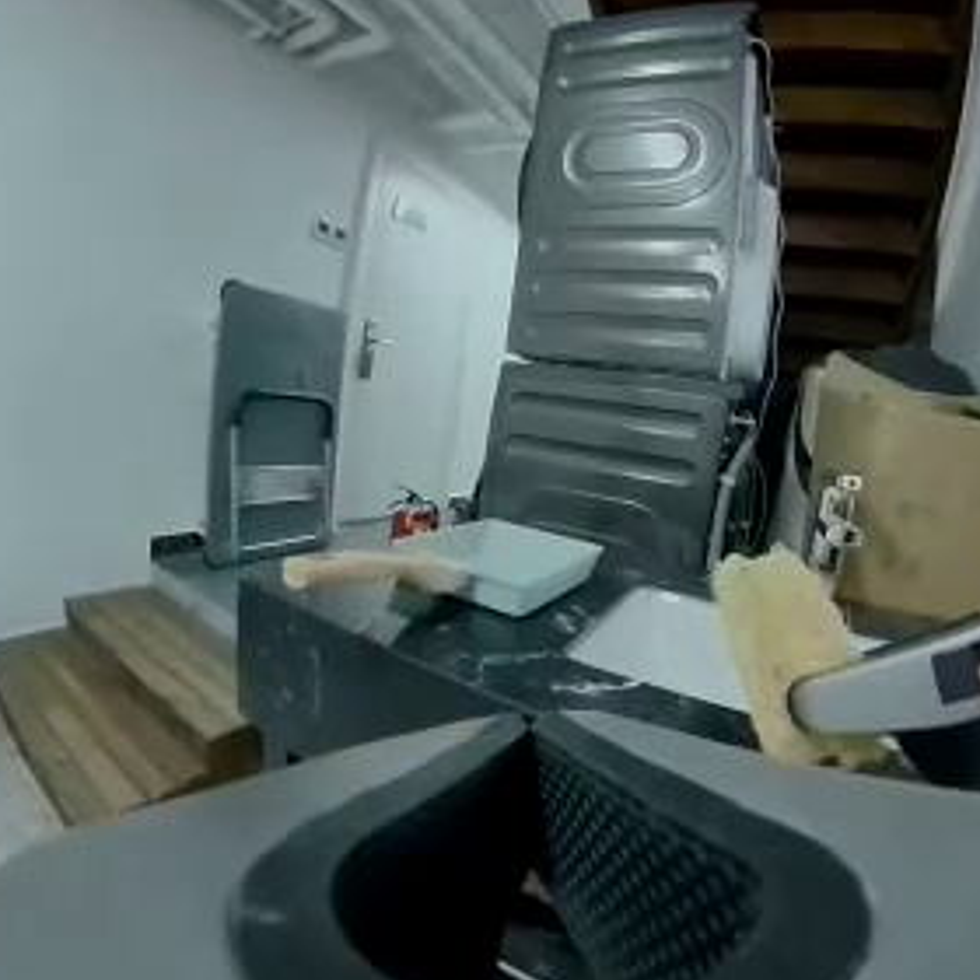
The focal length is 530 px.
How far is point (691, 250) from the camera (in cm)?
98.4
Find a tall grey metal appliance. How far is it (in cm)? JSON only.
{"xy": [638, 348], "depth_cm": 103.3}
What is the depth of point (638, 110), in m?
1.01
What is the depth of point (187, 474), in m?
1.94
